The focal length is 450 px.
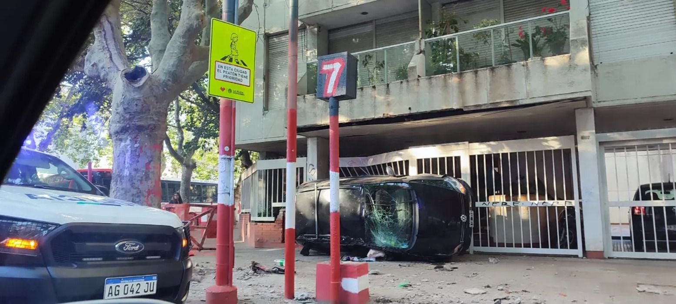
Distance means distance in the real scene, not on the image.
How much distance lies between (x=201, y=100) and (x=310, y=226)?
10.8 metres

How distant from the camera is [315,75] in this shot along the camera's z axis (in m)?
11.6

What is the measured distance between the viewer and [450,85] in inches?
377

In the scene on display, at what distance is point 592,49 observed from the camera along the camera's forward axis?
365 inches

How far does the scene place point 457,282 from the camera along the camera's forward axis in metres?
6.66

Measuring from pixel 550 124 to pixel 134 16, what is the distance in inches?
533

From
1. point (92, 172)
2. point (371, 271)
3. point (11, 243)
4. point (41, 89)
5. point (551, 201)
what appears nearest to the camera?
point (41, 89)

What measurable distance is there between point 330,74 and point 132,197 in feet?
12.9

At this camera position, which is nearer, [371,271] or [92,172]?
[371,271]

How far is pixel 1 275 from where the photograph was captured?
9.70 feet

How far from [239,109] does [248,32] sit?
830 centimetres

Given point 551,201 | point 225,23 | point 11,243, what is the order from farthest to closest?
point 551,201 > point 225,23 > point 11,243

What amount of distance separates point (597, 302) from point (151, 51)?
8.06 metres

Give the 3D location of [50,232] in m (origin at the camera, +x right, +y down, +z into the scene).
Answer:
(-2.04, 0.58, 3.21)

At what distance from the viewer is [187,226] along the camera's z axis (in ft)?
15.4

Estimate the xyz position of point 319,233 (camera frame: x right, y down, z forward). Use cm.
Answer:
(-38, 172, 955)

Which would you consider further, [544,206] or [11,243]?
[544,206]

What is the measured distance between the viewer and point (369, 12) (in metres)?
12.3

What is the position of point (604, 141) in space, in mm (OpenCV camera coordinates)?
(5328, -204, 9039)

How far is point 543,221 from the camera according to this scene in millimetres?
9539

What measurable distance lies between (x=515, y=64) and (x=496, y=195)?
302 cm

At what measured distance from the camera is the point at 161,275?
381cm
